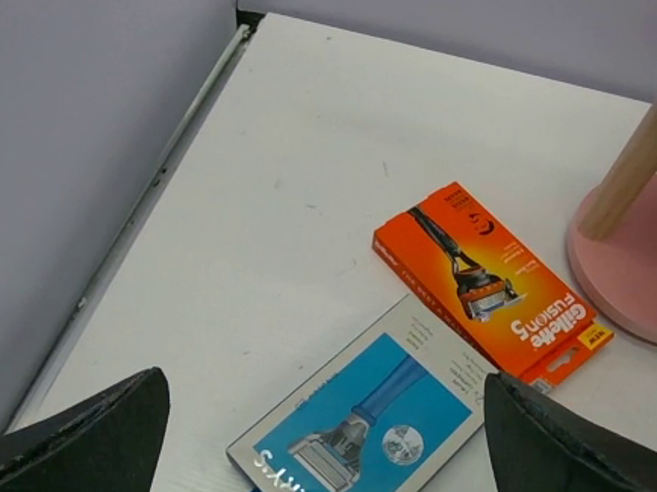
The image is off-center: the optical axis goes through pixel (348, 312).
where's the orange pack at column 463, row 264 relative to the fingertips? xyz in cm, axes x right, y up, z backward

(10.3, 5.8, -35.5)

